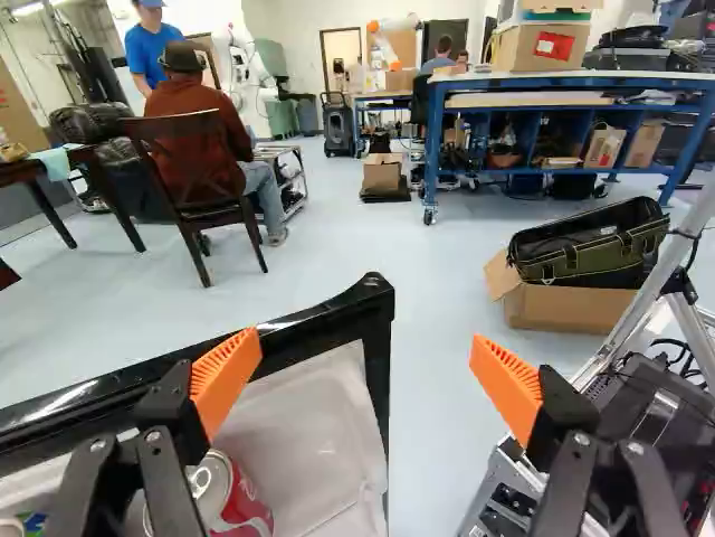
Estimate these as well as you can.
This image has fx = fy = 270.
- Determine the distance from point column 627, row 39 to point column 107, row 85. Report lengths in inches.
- ~193.0 inches
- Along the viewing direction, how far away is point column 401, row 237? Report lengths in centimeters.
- 206.7 centimeters.
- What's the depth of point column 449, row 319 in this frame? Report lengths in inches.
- 52.6 inches or so.
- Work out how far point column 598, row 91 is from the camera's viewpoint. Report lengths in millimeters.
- I'd estimate 1715 millimeters.
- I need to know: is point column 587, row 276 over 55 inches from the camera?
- Nope.
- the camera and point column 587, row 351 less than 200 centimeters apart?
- Yep.
